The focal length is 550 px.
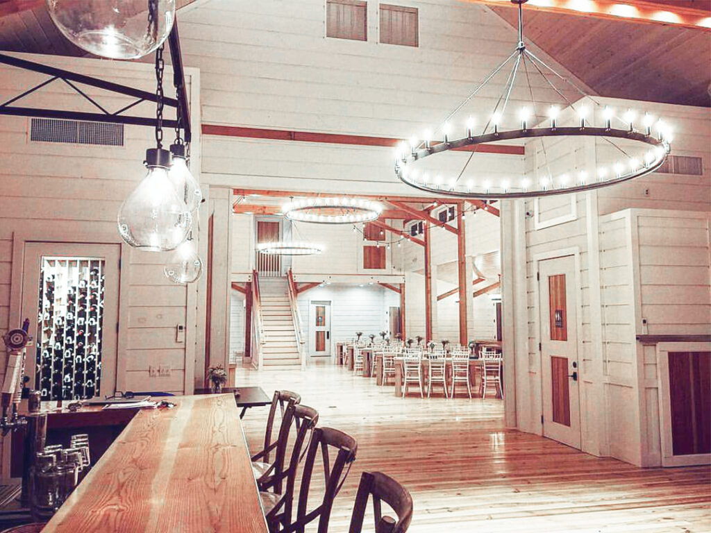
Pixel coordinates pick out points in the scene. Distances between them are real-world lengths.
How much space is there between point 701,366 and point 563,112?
3.52m

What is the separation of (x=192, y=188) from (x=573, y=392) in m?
5.35

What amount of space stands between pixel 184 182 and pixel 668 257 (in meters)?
5.30

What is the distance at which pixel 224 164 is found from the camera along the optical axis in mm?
7059

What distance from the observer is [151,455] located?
7.39ft

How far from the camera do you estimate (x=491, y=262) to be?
16.6 metres

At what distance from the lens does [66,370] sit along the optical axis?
543 cm

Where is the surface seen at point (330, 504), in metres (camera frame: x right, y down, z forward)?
(-0.10, 0.92, 2.15)

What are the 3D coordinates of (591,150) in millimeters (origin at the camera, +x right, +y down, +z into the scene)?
(2768, -1366, 6516)

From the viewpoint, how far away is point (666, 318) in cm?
598

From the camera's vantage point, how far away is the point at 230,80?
6965 mm

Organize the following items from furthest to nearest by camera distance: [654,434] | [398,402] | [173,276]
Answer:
[398,402]
[654,434]
[173,276]

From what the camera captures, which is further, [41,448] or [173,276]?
[173,276]

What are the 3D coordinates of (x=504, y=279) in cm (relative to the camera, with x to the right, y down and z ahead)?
(210, 18, 782)

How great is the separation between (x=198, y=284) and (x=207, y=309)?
22.4 inches

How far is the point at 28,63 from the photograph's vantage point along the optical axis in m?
3.82

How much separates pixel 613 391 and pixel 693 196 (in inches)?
105

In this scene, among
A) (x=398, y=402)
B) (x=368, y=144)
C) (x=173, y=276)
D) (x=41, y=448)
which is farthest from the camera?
(x=398, y=402)

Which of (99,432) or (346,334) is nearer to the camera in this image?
(99,432)

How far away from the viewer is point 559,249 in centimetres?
702

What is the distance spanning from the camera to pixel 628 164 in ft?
21.0

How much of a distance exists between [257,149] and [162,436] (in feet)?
16.7

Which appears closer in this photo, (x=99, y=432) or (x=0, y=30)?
(x=99, y=432)
